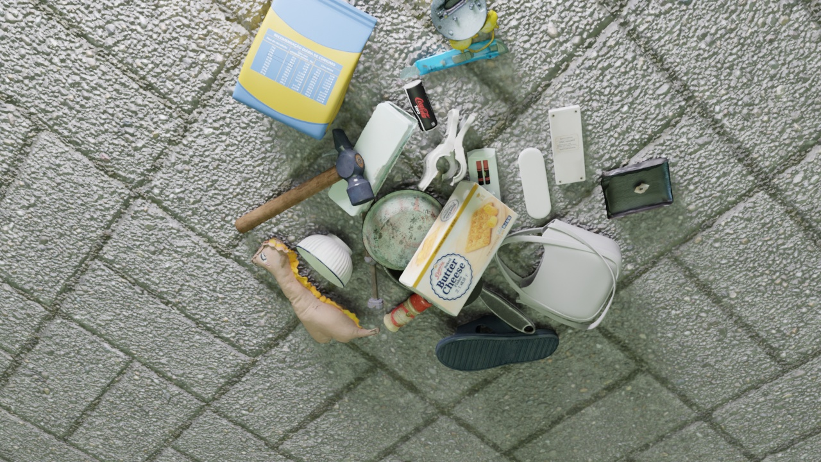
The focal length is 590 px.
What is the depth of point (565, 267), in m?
1.043
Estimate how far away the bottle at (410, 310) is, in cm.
118.5
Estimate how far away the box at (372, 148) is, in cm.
98.5
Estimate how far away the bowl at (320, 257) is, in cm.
110.7
